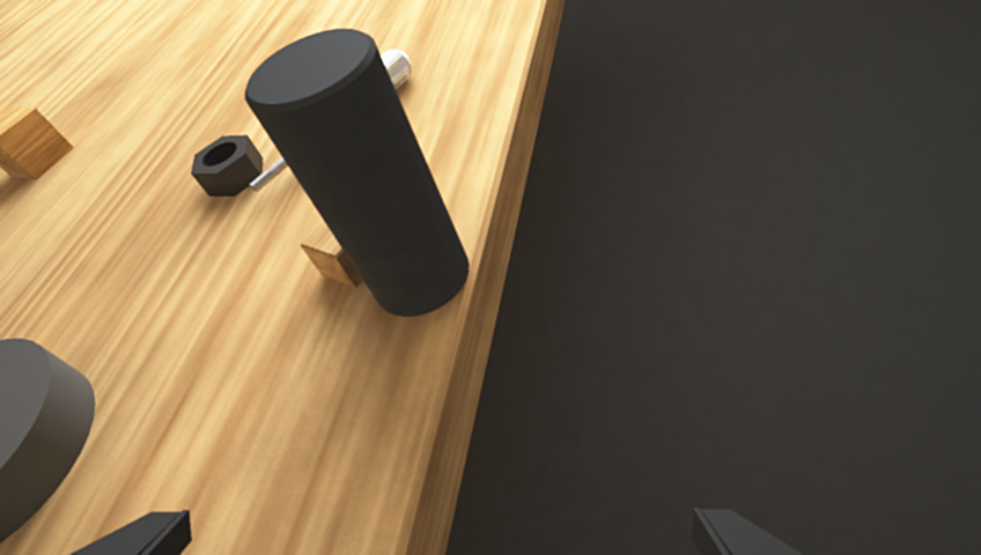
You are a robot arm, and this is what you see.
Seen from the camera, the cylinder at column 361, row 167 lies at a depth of 0.145 m.
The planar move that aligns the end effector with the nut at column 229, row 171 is 0.101 m to the left and 0.075 m up.
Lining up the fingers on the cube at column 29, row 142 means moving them 0.235 m to the left and 0.092 m up.
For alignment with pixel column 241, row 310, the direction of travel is left.
